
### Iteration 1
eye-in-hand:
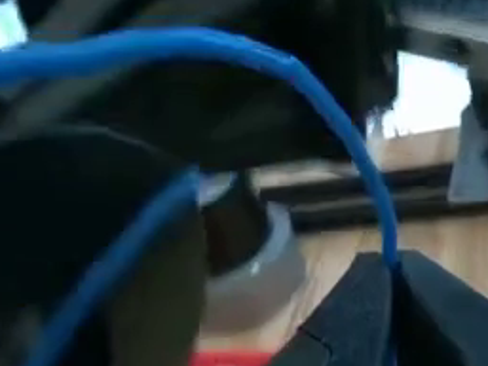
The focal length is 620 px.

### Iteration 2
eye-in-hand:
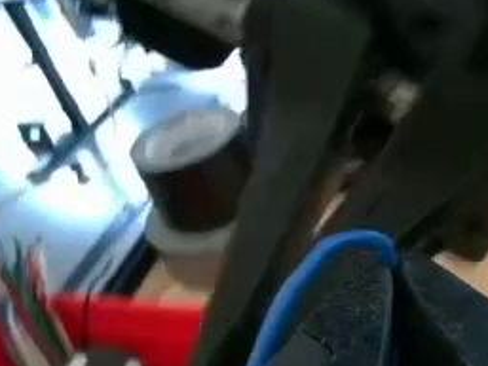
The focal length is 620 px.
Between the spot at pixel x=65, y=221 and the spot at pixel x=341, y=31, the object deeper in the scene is the spot at pixel x=65, y=221.
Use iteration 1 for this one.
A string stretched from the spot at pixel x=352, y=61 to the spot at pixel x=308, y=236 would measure 488 millimetres.
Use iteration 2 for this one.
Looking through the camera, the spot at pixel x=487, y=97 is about 139 millimetres away.
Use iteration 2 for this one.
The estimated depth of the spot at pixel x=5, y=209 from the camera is 2594 millimetres.
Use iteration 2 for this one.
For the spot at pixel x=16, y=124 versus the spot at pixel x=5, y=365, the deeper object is the spot at pixel x=16, y=124.
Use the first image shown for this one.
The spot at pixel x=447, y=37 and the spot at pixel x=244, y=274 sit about 405 millimetres from each other.
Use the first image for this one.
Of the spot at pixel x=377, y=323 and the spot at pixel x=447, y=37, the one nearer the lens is the spot at pixel x=377, y=323.
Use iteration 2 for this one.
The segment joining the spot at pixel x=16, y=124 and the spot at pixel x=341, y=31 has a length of 3390 millimetres.
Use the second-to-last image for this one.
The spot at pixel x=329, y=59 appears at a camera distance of 143 millimetres.
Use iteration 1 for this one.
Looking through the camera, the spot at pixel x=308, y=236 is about 622 millimetres away.
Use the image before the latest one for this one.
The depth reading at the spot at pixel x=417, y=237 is 549 millimetres.
